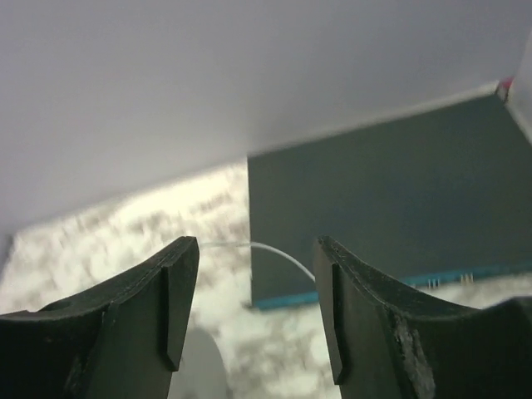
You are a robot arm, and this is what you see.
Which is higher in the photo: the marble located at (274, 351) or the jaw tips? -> the jaw tips
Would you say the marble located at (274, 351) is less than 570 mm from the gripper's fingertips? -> yes
